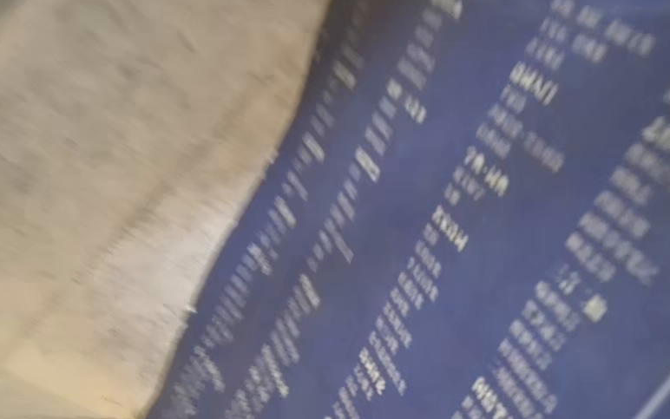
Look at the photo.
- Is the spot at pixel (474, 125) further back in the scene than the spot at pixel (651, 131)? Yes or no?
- Yes
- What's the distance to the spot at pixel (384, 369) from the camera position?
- Its depth is about 4.5 in.
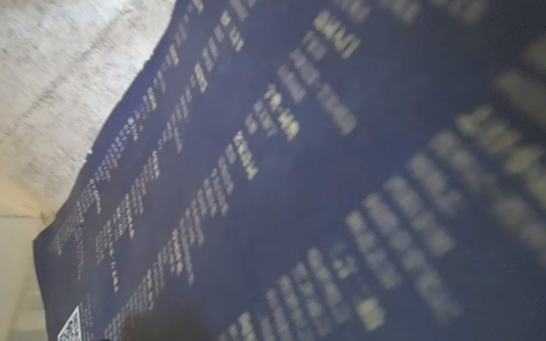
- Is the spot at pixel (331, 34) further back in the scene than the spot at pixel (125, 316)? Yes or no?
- No
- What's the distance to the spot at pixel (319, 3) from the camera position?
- Its depth is about 2.9 in.
